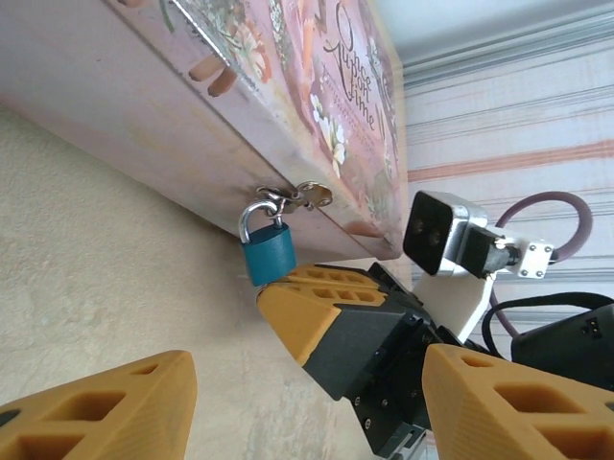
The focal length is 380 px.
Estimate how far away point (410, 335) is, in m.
0.197
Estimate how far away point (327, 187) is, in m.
0.162
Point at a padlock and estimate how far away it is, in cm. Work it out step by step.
Position in the image: (267, 246)
Edges: (241, 247), (290, 235)
Apparent size = √((290 − 241)² + (247 − 235)²) = 50 px
True size ≈ 2.3 cm
Depth = focal length × true size ÷ apparent size = 380 × 2.3 ÷ 50 = 17.5 cm
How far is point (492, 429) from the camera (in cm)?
6.2
